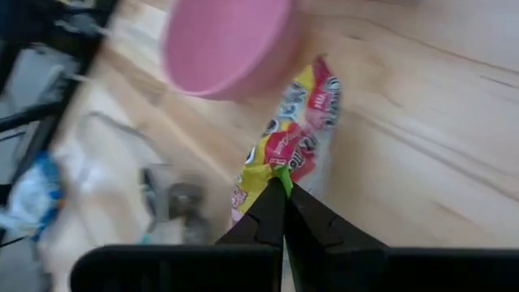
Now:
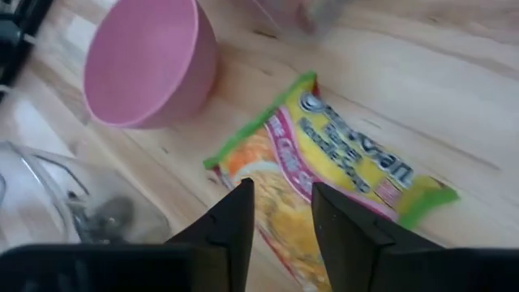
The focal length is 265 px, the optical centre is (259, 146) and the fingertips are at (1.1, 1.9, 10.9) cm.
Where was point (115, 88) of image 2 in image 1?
[192, 61]
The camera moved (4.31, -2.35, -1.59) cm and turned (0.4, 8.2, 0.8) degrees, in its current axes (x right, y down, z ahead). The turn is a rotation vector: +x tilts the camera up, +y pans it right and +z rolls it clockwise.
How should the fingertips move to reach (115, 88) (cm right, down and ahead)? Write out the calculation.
Match in image 1: (192, 61)
Lens distortion: small
Without the rotation = (192, 61) rotated by (-0.4, -8.2, -0.8) degrees = (149, 60)
Shift in x = 149 - 115 = 34 px
Pixels from centre = 149 - 259 = -110 px
Depth = (focal length · move right - pixels from centre · move ahead) / shift = (265 · 4.31 - (-110) · (-1.59)) / 34 = (1142.15 - 174.9) / 34 = 967.25 / 34 = 28.4 cm
Right of the camera ≈ -15.6 cm
Down from the camera ≈ -6.4 cm
From the fingertips = (right, down, depth) - fingertips = (-15.6, -6.4, 28.4) - (1.1, 1.9, 10.9) = (-16.7, -8.3, 17.5) cm
If I closed now, would that point be between the fingertips? no
